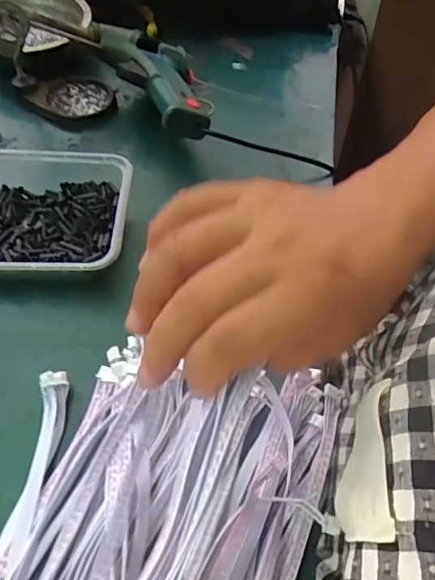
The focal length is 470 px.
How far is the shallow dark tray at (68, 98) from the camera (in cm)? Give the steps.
Opposite edges: (23, 98), (115, 98)
Actual size ~ 8.9 cm
Size in the image = 115 - 23 = 92 px
Distance = focal length * actual size / size in the image = 470 * 8.9 / 92 = 45.5 cm
